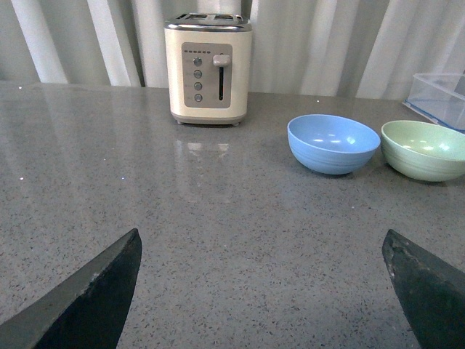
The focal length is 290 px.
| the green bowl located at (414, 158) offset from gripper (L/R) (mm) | 240 right |
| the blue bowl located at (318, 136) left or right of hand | right |
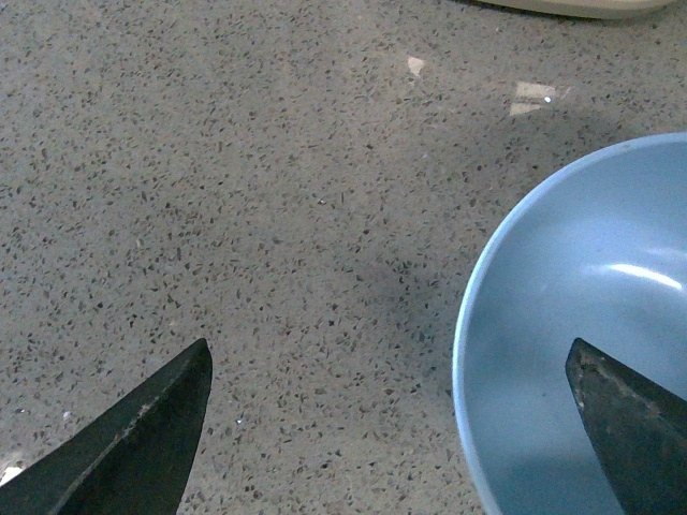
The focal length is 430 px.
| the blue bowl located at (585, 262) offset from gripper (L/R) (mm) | 80 right |
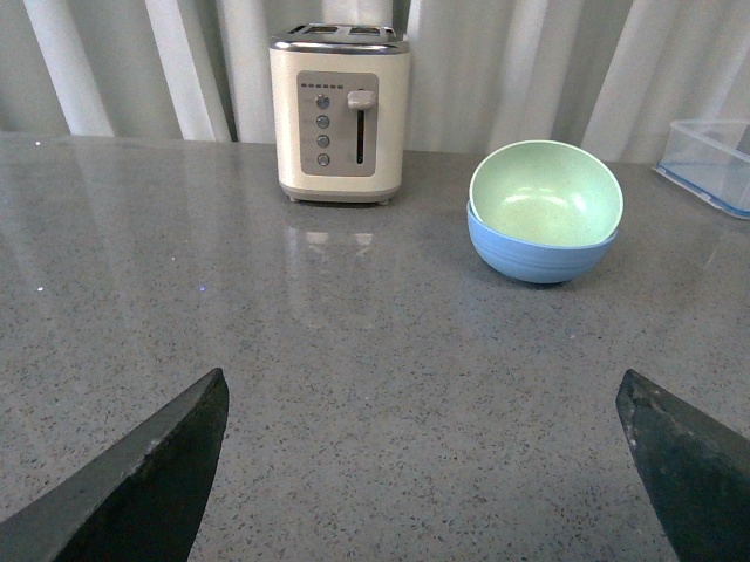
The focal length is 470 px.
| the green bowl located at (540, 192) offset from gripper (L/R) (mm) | 160 right |
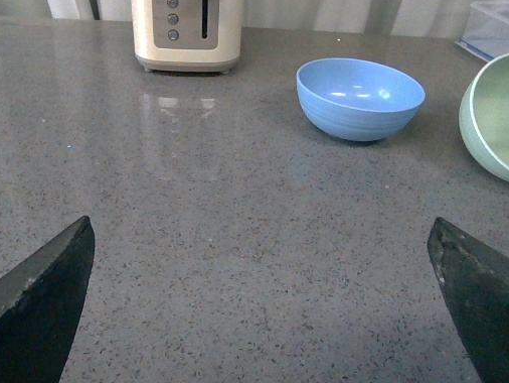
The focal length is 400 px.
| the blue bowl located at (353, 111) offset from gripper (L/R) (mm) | 118 right |
